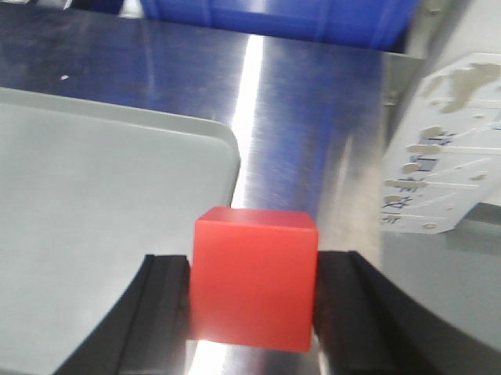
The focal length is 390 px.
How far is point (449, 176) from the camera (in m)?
0.937
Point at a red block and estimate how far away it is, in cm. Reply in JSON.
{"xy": [254, 267], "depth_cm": 10.4}
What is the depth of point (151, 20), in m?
0.472
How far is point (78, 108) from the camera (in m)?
0.382
